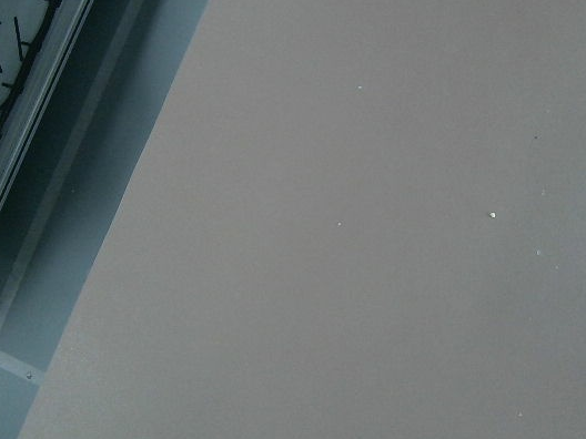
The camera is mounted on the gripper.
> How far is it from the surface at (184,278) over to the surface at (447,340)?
Approximately 7.2in
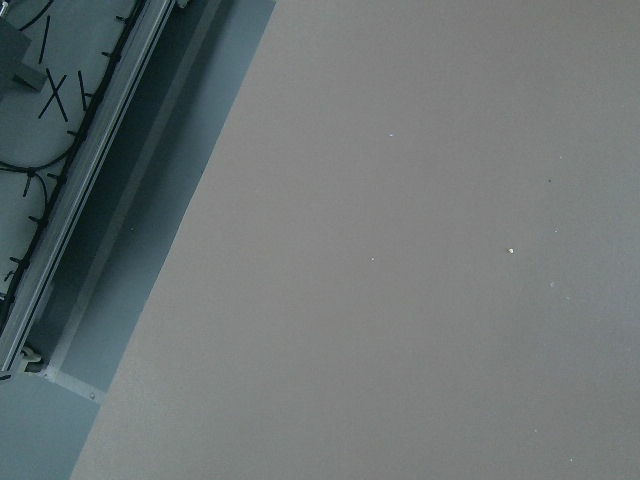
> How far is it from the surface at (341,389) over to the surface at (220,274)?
Approximately 5.0in
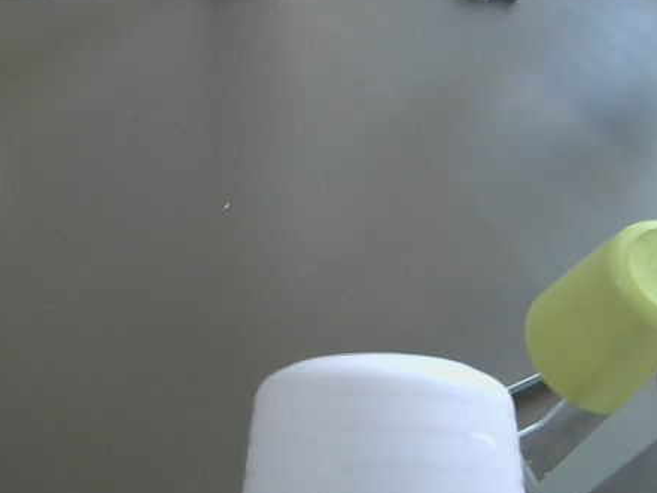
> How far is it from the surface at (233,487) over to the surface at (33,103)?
Approximately 13.5in
